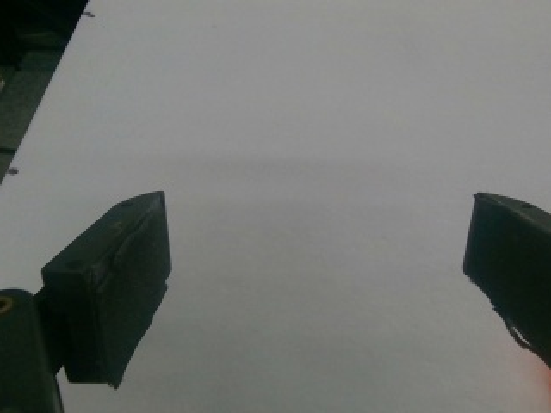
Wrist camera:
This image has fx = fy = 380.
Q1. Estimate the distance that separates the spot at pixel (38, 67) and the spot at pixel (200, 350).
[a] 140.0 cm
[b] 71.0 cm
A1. [a]

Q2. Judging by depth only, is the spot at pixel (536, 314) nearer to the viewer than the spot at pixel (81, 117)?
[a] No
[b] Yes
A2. [b]

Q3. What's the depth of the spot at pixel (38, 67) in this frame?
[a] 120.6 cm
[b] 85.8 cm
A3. [a]

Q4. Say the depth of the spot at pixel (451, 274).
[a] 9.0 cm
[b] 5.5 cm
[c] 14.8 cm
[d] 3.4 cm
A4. [c]

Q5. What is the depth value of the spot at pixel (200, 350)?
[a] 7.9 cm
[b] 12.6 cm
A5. [b]

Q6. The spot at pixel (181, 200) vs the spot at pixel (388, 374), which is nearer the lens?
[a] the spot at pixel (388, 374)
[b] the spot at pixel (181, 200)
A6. [a]

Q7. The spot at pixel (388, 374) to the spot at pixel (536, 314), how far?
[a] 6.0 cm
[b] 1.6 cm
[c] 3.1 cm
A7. [a]

